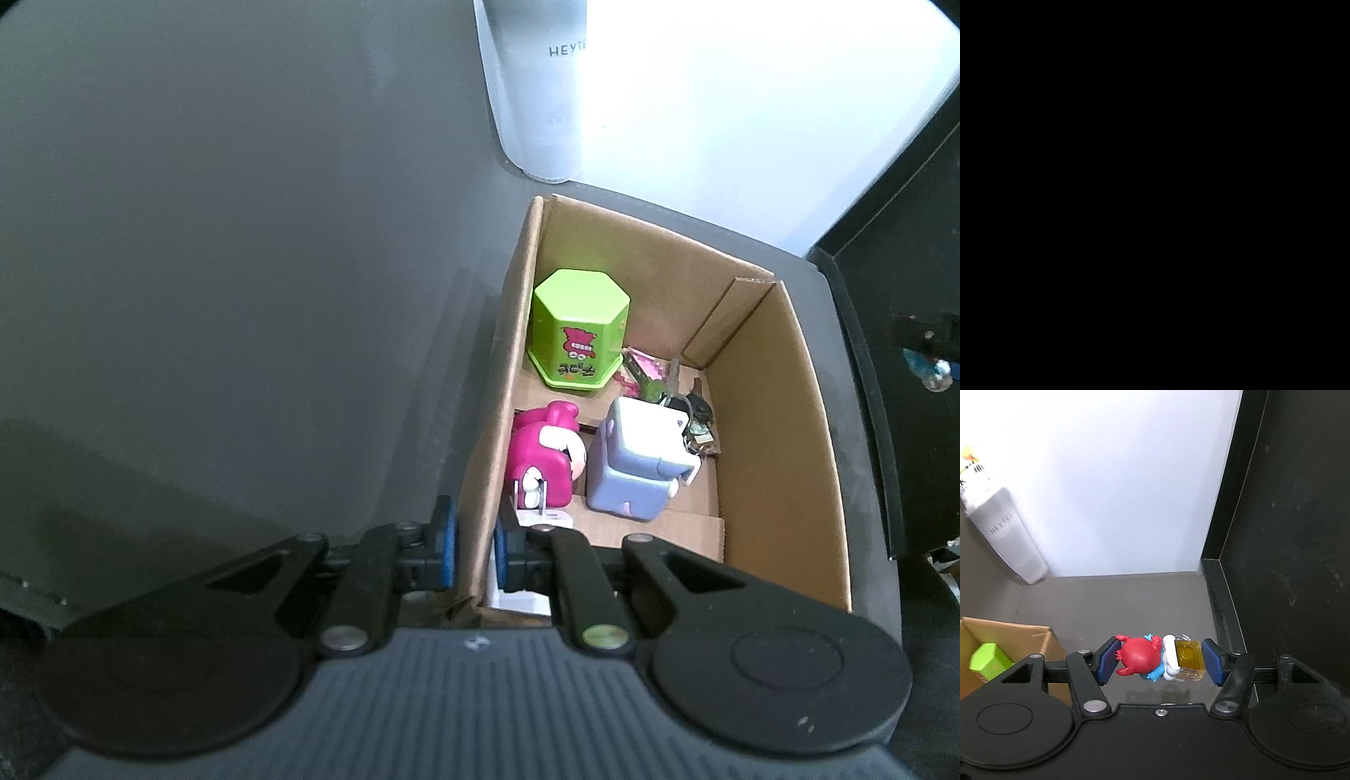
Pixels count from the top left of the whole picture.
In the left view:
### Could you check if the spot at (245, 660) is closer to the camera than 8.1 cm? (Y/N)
Y.

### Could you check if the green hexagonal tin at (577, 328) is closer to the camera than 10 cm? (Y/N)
N.

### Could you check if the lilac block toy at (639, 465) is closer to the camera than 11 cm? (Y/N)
N.

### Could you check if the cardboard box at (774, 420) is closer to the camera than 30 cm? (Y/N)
Y.

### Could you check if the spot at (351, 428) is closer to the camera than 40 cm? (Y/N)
Y.

